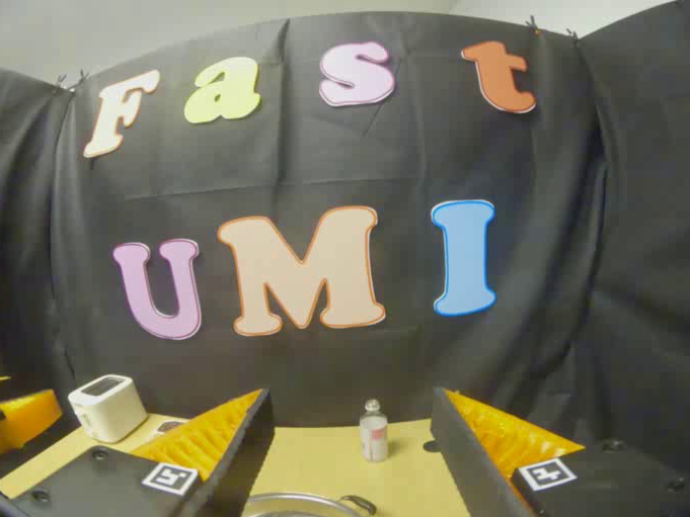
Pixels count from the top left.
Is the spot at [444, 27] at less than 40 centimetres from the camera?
Nope.
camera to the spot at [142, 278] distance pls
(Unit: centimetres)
76.8 centimetres.
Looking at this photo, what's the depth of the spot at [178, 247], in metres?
0.753 metres.
